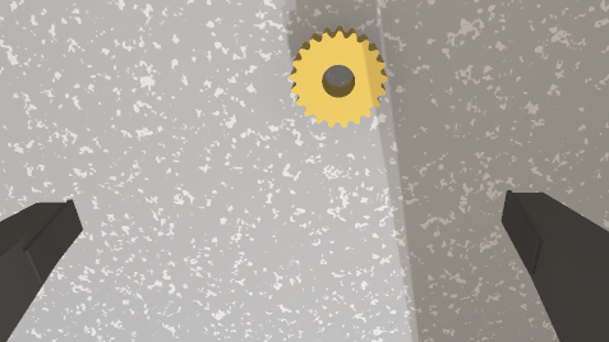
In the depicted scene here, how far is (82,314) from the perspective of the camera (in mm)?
171

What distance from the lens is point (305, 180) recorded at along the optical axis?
143 mm

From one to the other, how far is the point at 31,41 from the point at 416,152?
11.5 centimetres

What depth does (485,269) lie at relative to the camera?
5.97 inches

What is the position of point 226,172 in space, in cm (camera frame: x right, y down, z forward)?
(-2.4, 0.0, 14.4)

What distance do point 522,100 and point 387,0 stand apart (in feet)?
0.159

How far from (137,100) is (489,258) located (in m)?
0.122

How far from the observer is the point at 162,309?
6.59 inches

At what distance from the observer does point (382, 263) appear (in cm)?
15.3

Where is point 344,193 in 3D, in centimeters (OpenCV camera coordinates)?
(1.3, 0.7, 14.4)

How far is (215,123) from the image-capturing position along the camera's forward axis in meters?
0.138

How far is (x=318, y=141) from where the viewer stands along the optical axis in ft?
0.452

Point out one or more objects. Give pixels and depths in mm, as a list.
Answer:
- gear (330, 95): 119 mm

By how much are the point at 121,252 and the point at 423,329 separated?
0.108 meters

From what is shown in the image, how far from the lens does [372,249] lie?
5.97 inches
